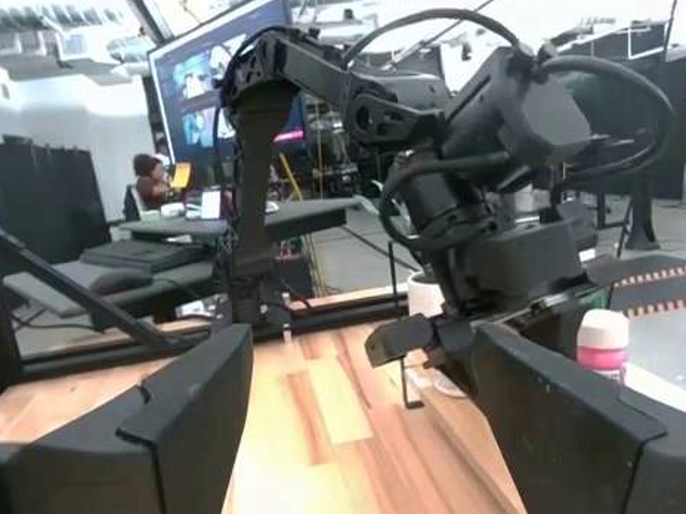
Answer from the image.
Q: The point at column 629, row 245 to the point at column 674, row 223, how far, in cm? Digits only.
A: 103.4
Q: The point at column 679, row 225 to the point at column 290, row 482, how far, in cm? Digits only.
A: 501.4
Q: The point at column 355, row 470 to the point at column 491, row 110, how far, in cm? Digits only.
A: 31.1
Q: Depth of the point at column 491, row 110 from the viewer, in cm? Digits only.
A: 28.2
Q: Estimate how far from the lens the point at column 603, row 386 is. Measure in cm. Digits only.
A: 7.5
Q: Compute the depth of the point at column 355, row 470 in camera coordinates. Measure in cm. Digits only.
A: 41.3
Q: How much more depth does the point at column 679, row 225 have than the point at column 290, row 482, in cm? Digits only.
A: 394.9
